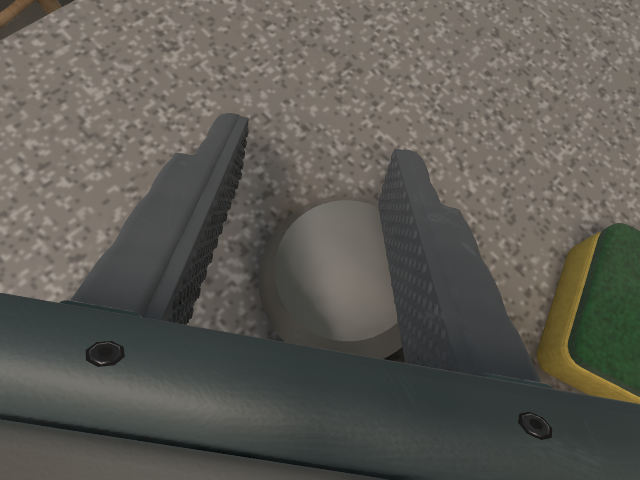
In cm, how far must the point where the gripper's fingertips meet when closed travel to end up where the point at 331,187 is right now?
4.4

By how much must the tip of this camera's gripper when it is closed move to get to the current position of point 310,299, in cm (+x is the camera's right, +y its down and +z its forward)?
(-0.2, 5.1, 0.3)

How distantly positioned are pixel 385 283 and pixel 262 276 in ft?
0.164

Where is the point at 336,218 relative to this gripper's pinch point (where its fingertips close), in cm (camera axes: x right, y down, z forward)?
(0.8, 2.0, 1.3)

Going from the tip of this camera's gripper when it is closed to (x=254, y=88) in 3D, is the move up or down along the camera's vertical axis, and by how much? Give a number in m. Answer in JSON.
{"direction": "up", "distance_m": 0.043}

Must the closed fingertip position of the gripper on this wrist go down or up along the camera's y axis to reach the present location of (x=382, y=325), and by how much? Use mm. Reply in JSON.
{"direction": "down", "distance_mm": 61}

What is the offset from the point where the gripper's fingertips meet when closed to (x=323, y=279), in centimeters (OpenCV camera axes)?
(0.3, 4.4, 0.6)

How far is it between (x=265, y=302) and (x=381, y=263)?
0.049 meters

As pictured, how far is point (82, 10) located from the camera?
262 mm

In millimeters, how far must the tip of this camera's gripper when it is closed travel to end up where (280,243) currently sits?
35

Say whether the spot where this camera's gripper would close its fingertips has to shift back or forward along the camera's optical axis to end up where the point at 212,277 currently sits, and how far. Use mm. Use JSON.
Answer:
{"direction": "forward", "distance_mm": 21}

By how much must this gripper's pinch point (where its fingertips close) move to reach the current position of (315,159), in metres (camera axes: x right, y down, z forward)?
(-0.001, -0.008, 0.047)

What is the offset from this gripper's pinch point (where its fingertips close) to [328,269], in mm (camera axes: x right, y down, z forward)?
(5, 40, 7)

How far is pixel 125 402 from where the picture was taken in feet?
0.214

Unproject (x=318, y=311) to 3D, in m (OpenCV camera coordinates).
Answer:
(-0.001, 0.027, 0.208)

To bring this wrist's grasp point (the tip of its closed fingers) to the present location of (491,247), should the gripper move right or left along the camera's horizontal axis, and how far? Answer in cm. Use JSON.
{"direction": "right", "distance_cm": 8.0}

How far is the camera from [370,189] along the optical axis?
0.253 metres

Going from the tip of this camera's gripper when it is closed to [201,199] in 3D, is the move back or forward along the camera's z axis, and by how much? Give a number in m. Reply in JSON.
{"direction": "back", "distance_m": 0.070}

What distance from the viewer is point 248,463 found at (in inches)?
2.42

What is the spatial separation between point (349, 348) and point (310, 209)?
56 millimetres
